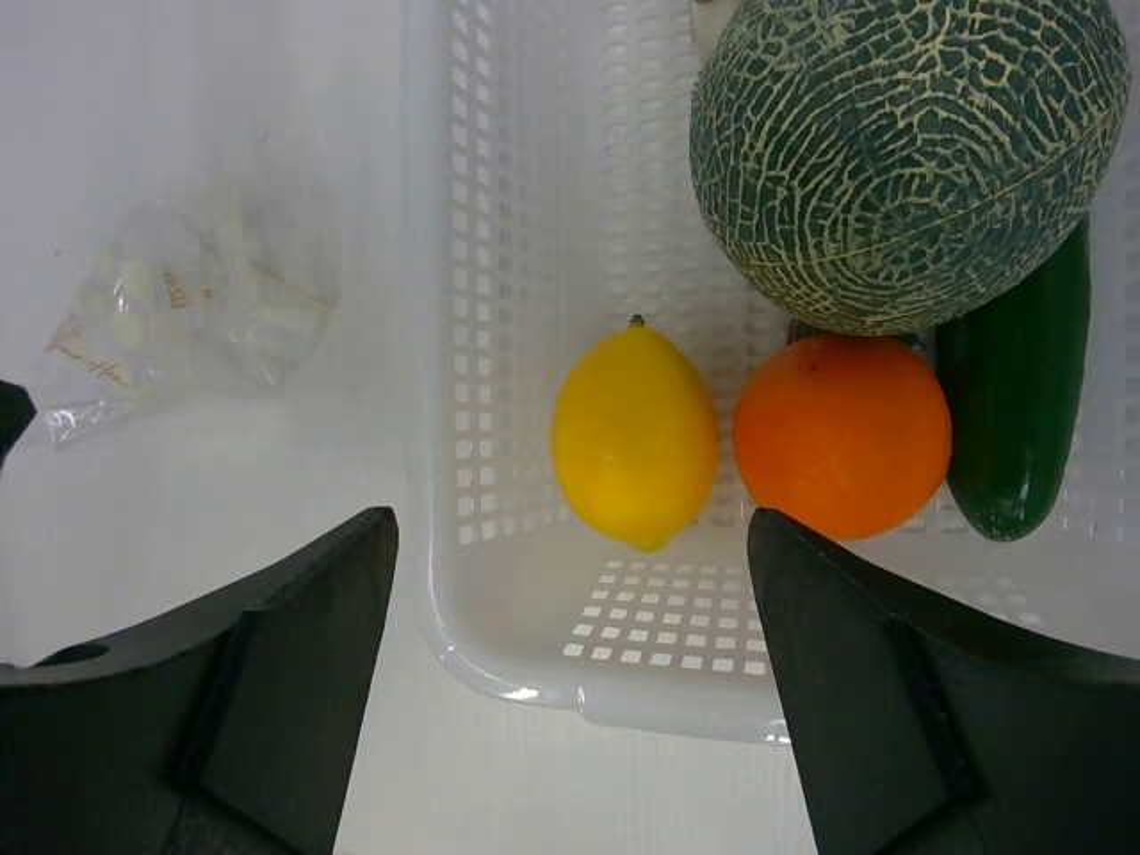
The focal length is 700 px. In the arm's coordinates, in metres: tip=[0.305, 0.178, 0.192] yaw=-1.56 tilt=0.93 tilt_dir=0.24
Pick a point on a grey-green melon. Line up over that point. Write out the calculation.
Grey-green melon: pixel (896, 152)
Where the gripper would land: (664, 493)
Error right in the picture: about 0.071 m
Error up in the picture: about 0.089 m
Picture right, in the arm's axes = (cos(yaw), sin(yaw)) = (cos(-1.56), sin(-1.56)) = (0.011, -1.000)
Picture up, in the arm's axes = (-sin(yaw), cos(yaw)) = (1.000, 0.011)
Move = error right * picture right + error up * picture up = 0.071 * (0.011, -1.000) + 0.089 * (1.000, 0.011) = (0.090, -0.070) m
New position = tip + move = (0.305, 0.178) + (0.090, -0.070) = (0.395, 0.108) m
Length of the move = sqrt(0.090^2 + (-0.070)^2) = 0.114 m
Lined up to begin with (within 0.02 m)? 0.114 >= 0.02, so no
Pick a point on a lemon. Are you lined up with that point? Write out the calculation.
Lemon: pixel (635, 417)
Where the gripper would land: (664, 493)
Error right in the picture: about -0.011 m
Error up in the picture: about 0.029 m
Picture right, in the arm's axes = (cos(yaw), sin(yaw)) = (cos(-1.56), sin(-1.56)) = (0.011, -1.000)
Picture up, in the arm's axes = (-sin(yaw), cos(yaw)) = (1.000, 0.011)
Move = error right * picture right + error up * picture up = -0.011 * (0.011, -1.000) + 0.029 * (1.000, 0.011) = (0.029, 0.011) m
New position = tip + move = (0.305, 0.178) + (0.029, 0.011) = (0.334, 0.189) m
Length of the move = sqrt(0.029^2 + 0.011^2) = 0.031 m
Lined up (within 0.02 m)? 0.031 >= 0.02, so no
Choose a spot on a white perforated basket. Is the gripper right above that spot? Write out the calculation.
White perforated basket: pixel (556, 227)
Where the gripper would land: (664, 493)
Error right in the picture: about -0.054 m
Error up in the picture: about 0.117 m
Picture right, in the arm's axes = (cos(yaw), sin(yaw)) = (cos(-1.56), sin(-1.56)) = (0.011, -1.000)
Picture up, in the arm's axes = (-sin(yaw), cos(yaw)) = (1.000, 0.011)
Move = error right * picture right + error up * picture up = -0.054 * (0.011, -1.000) + 0.117 * (1.000, 0.011) = (0.116, 0.055) m
New position = tip + move = (0.305, 0.178) + (0.116, 0.055) = (0.421, 0.233) m
Length of the move = sqrt(0.116^2 + 0.055^2) = 0.128 m
Lined up (within 0.02 m)? 0.128 >= 0.02, so no
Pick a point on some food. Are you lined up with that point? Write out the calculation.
Food: pixel (841, 428)
Where the gripper would land: (664, 493)
Error right in the picture: about 0.061 m
Error up in the picture: about 0.023 m
Picture right, in the arm's axes = (cos(yaw), sin(yaw)) = (cos(-1.56), sin(-1.56)) = (0.011, -1.000)
Picture up, in the arm's axes = (-sin(yaw), cos(yaw)) = (1.000, 0.011)
Move = error right * picture right + error up * picture up = 0.061 * (0.011, -1.000) + 0.023 * (1.000, 0.011) = (0.024, -0.061) m
New position = tip + move = (0.305, 0.178) + (0.024, -0.061) = (0.329, 0.117) m
Length of the move = sqrt(0.024^2 + (-0.061)^2) = 0.066 m
Lined up (within 0.02 m)? 0.066 >= 0.02, so no
